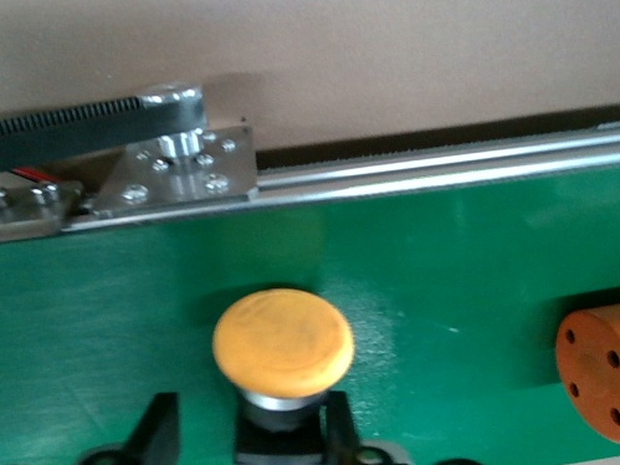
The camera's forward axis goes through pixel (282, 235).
[request] Find the displacement vector from the gripper fingertips to the orange cylinder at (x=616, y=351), in metres, with components along the camera axes, x right, y up, z forward.
[reply] (0.116, 0.026, -0.013)
[request] Work out the vector from the gripper's fingertips to the yellow-orange button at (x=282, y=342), giving x, y, z in metres along the camera axes x right, y up, z forward.
[reply] (0.010, 0.032, -0.027)
